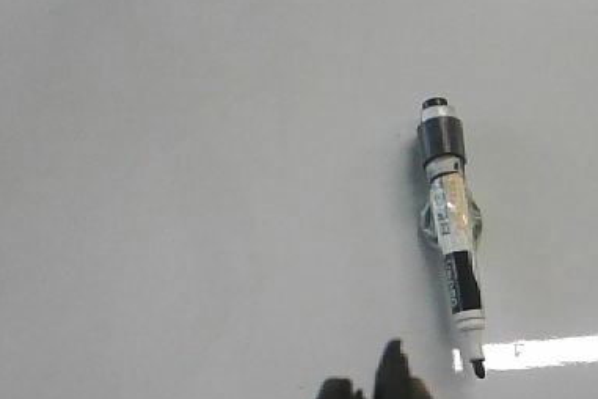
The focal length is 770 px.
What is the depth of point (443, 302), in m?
0.369
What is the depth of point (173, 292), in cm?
37.3
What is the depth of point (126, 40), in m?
0.396
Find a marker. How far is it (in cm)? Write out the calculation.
Position in the image: (443, 150)
Edges: (433, 97), (481, 378)
Span in pixels = √((481 − 433)² + (378 − 97)²) = 285 px
Actual span ≈ 13.2 cm
Depth = focal length × actual span / span in pixels = 770 × 13.2 / 285 = 35.7 cm
